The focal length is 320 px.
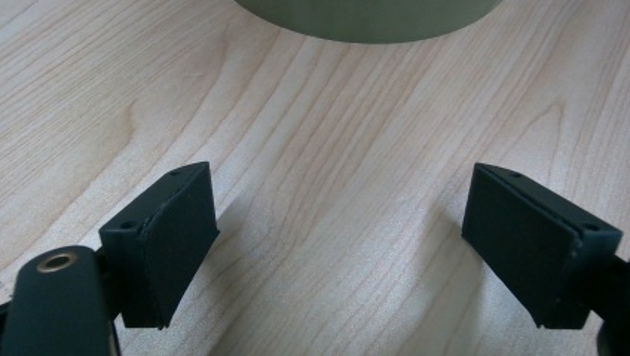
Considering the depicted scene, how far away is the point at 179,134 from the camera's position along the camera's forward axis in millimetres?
118

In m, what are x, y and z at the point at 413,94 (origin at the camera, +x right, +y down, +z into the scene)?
(0.039, -0.033, 0.126)

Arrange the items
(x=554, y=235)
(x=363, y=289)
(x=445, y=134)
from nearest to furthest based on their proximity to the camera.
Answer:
(x=554, y=235)
(x=363, y=289)
(x=445, y=134)

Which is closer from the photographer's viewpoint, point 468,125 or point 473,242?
point 473,242

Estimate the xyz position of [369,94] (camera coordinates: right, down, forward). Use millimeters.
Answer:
(21, -33, 126)

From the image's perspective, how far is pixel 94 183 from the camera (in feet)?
0.357

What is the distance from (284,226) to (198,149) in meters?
0.043

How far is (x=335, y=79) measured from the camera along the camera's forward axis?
12.9cm

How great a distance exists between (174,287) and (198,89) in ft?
0.272

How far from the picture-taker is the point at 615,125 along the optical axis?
0.120m

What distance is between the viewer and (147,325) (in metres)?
0.066

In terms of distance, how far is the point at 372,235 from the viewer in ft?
0.331

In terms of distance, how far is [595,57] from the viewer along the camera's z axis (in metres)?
0.136

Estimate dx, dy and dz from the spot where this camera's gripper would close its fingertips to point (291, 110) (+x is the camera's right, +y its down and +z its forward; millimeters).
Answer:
(-18, -33, 9)

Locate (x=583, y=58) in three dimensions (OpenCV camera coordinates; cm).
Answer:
(11.3, -5.1, 13.5)

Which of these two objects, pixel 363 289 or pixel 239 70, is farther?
pixel 239 70

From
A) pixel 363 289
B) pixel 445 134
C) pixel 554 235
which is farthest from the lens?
pixel 445 134

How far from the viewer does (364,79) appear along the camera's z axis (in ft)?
0.424

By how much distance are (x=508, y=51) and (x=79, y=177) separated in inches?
6.88

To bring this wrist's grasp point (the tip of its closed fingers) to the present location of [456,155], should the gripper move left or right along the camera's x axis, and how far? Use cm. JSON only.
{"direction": "right", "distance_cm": 4.1}

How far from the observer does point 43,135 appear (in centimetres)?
11.7

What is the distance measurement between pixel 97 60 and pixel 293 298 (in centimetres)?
12.7

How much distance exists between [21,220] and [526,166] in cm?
17.0

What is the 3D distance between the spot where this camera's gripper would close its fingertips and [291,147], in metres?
0.026

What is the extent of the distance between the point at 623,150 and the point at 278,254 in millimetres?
127

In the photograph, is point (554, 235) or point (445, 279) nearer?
point (554, 235)

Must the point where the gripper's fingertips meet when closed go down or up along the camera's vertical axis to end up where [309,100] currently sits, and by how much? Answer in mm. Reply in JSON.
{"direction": "up", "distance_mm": 38}
